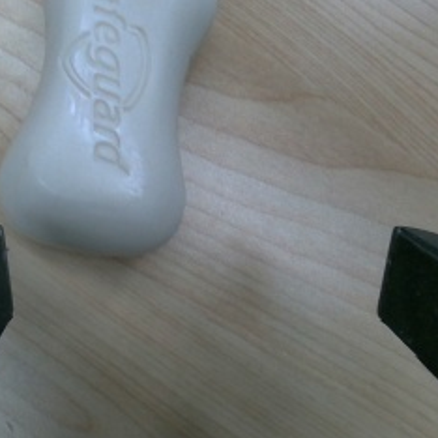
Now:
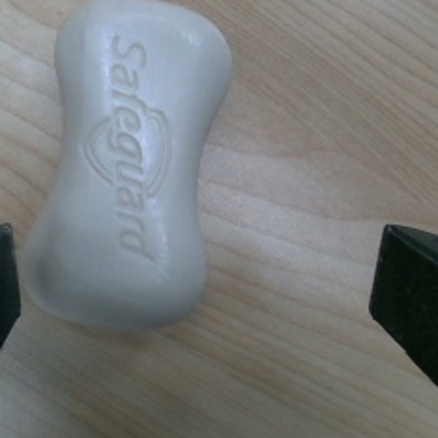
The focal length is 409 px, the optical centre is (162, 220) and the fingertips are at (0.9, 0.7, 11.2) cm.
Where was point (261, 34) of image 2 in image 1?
out of view
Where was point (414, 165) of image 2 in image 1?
[403, 116]
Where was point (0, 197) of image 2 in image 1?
out of view
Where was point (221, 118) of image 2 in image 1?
[207, 62]
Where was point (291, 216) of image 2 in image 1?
[276, 160]
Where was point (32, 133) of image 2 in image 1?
[17, 67]
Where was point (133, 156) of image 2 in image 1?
[112, 70]
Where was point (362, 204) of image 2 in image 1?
[350, 153]
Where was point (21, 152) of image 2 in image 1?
[5, 84]
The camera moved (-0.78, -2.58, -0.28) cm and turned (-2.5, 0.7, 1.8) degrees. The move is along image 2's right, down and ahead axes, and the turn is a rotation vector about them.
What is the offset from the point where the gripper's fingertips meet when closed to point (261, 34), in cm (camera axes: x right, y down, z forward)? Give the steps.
Same point in image 1: out of view, so can't triangulate
Estimated depth ≈ 14.0 cm
Right of the camera = (x - centre x) * depth / focal length = (261 - 162) * 14.0 / 409 = 3.4 cm
Down from the camera = (y - centre y) * depth / focal length = (34 - 220) * 14.0 / 409 = -6.4 cm
Offset = (right, down, depth) - fingertips = (3.4, -6.4, 14.0) - (0.9, 0.7, 11.2) = (2.5, -7.1, 2.8) cm
Between the fingers? no
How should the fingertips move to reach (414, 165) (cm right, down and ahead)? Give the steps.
Same point in image 1: (403, 116)
Lens distortion: small
With the camera's turn undone = (403, 116) rotated by (2.5, -0.7, -1.8) degrees = (396, 90)
Parallax in y = 90 - 165 = -75 px
Pixels from centre = 90 - 220 = -130 px
Depth = (focal length * move down - pixels from centre * move ahead) / parallax = (409 * (-2.58) - (-130) * (-0.28)) / (-75) = (-1055.22 - 36.4) / (-75) = -1091.62 / (-75) = 14.6 cm
Right of the camera = (x - centre x) * depth / focal length = (414 - 162) * 14.6 / 409 = 9.0 cm
Down from the camera = (y - centre y) * depth / focal length = (165 - 220) * 14.6 / 409 = -2.0 cm
Offset = (right, down, depth) - fingertips = (9.0, -2.0, 14.6) - (0.9, 0.7, 11.2) = (8.1, -2.7, 3.4) cm
Between the fingers? no
